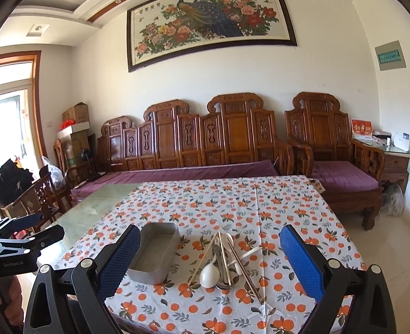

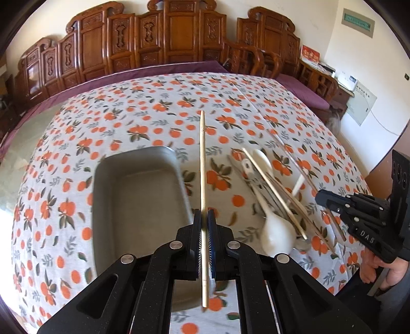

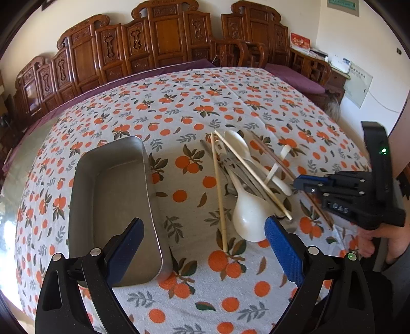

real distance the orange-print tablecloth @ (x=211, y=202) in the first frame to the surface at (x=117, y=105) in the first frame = 70.6 in
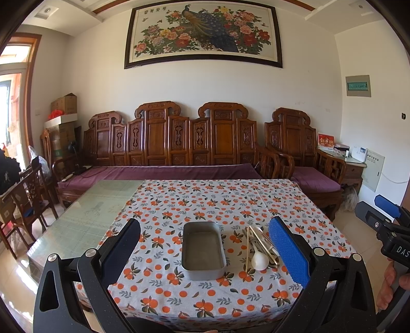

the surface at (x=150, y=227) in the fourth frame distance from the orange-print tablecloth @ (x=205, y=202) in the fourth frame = 11.5 in
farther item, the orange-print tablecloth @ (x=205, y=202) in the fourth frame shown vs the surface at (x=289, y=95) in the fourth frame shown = the surface at (x=289, y=95) in the fourth frame shown
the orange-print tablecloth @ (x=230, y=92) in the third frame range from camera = 16.6 in
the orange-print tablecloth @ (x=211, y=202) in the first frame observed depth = 28.6 in
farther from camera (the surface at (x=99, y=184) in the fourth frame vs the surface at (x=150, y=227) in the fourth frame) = the surface at (x=99, y=184) in the fourth frame
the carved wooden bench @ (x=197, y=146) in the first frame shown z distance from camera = 64.3 in
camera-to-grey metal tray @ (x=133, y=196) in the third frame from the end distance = 8.9 in
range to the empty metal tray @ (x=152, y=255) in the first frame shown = 17.8 in
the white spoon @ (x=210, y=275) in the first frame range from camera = 13.5 in
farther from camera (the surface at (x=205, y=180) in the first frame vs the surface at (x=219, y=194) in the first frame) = the surface at (x=205, y=180) in the first frame
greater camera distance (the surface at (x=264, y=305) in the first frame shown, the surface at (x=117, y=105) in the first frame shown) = the surface at (x=117, y=105) in the first frame shown
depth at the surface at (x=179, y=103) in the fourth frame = 62.6 in
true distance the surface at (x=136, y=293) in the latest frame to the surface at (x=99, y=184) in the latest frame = 34.8 in
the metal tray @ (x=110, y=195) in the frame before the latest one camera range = 8.7 in
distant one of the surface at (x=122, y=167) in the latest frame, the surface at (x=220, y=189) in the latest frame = the surface at (x=122, y=167) in the latest frame
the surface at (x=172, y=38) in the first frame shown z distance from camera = 56.4 in
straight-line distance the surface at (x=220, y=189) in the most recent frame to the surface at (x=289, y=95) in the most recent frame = 57.3 in
